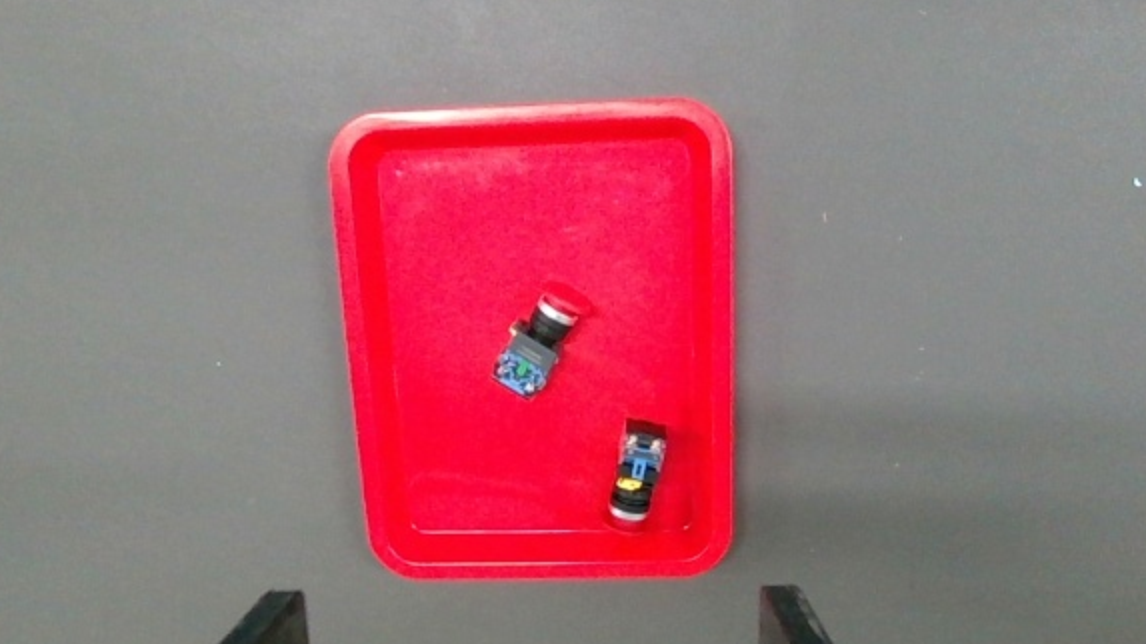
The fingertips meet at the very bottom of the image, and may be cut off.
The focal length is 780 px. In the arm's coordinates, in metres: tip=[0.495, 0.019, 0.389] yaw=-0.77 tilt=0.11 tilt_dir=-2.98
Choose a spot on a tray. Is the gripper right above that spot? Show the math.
Tray: pixel (439, 459)
Going straight down, the gripper lands at: (608, 334)
Error right in the picture ≈ -0.129 m
Error up in the picture ≈ -0.093 m
Picture right, in the arm's axes = (cos(yaw), sin(yaw)) = (cos(-0.77), sin(-0.77)) = (0.718, -0.696)
Picture up, in the arm's axes = (-sin(yaw), cos(yaw)) = (0.696, 0.718)
Move = error right × picture right + error up × picture up = -0.129 × (0.718, -0.696) + (-0.093) × (0.696, 0.718) = (-0.157, 0.023) m
Goal = tip + move = (0.495, 0.019) + (-0.157, 0.023) = (0.338, 0.042) m
Distance to move = √((-0.157)² + 0.023²) = 0.159 m
Lined up (within 0.02 m)? 0.159 ≥ 0.02, so no
